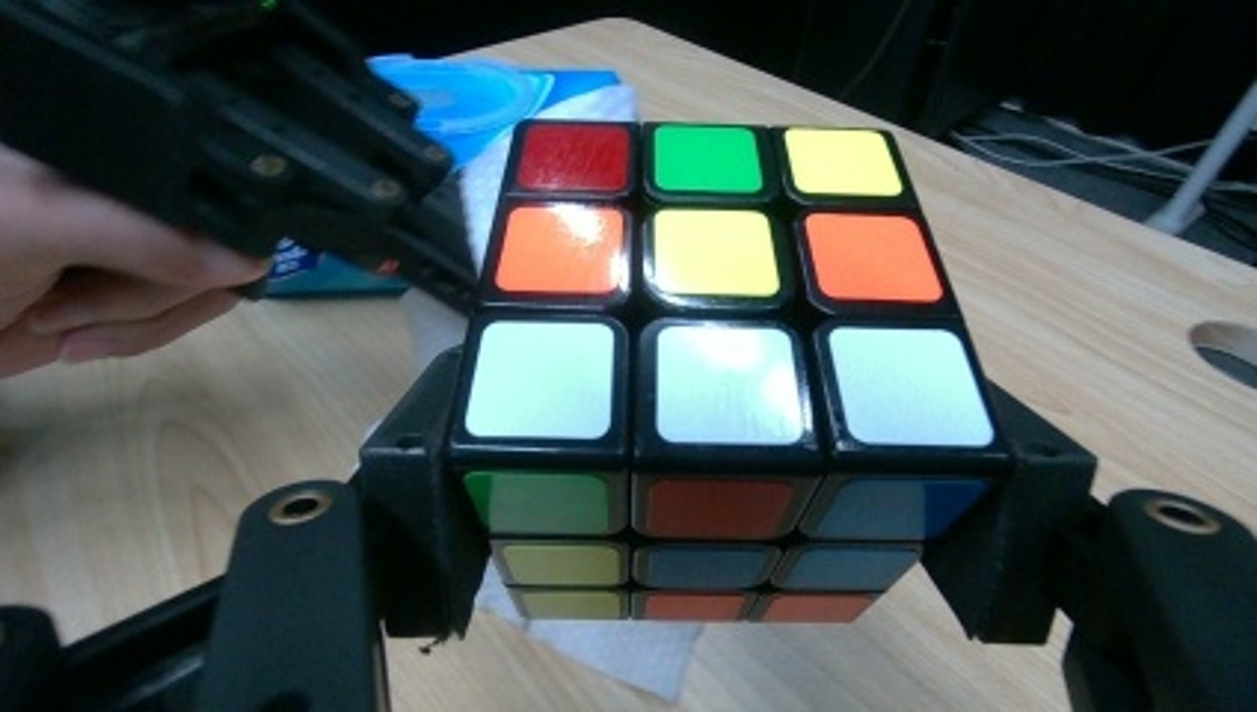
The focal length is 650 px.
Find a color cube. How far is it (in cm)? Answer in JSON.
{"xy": [727, 437], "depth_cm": 6.6}
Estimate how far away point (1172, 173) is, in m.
1.633
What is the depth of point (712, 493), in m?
0.069
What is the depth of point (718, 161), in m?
0.088
